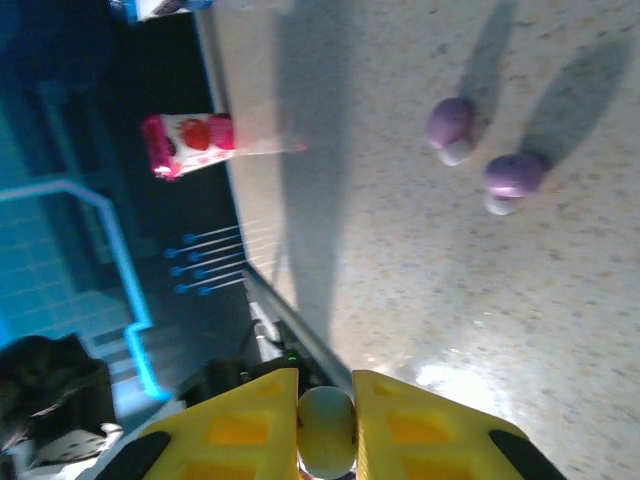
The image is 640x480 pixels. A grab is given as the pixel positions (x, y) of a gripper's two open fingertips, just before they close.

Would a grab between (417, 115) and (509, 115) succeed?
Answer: Yes

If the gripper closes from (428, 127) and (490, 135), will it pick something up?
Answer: Yes

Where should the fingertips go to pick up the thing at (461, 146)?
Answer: [[456, 175], [468, 84]]

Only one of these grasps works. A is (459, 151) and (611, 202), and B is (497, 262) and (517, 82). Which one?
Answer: B

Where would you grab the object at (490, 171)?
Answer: [[478, 174], [574, 198]]

